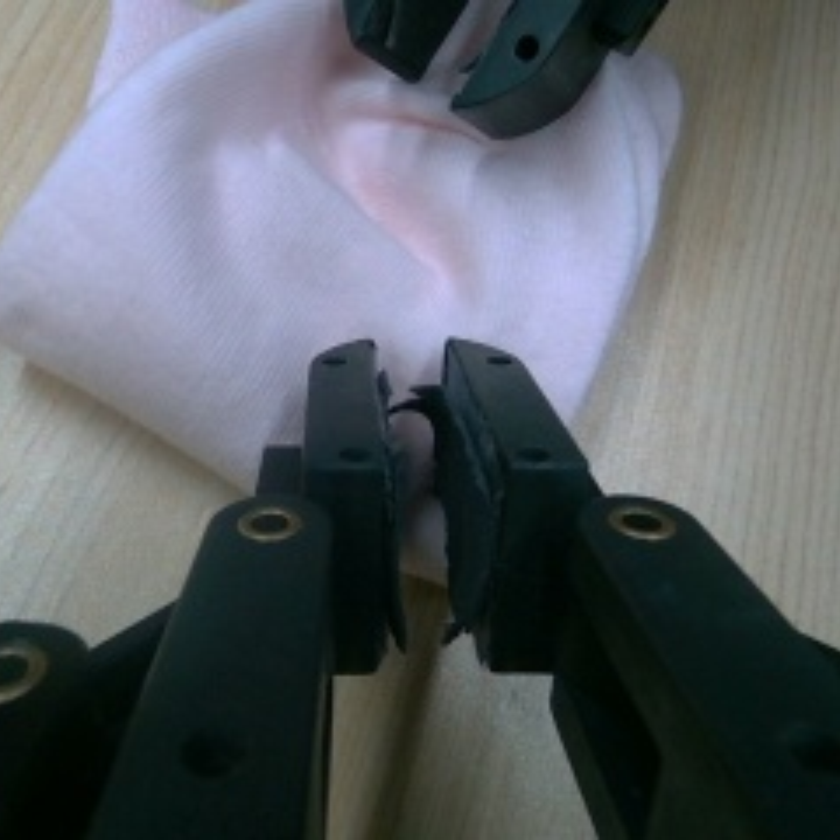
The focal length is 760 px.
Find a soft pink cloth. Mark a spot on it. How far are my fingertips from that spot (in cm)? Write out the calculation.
Where the fingertips would meet: pixel (421, 433), depth ~ 11.2 cm
Soft pink cloth: pixel (274, 215), depth ~ 10.2 cm
Ahead = object depth - fingertip depth = 10.2 - 11.2 = -1.0 cm
Right of the fingertips ~ -2.1 cm
Down from the fingertips ~ -3.0 cm
Straight-line distance = sqrt(ahead**2 + right**2 + down**2) = sqrt((-1.0)**2 + (-2.1)**2 + (-3.0)**2) = 3.8 cm
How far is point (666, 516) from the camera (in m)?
0.070
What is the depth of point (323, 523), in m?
0.070
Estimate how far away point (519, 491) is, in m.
0.075
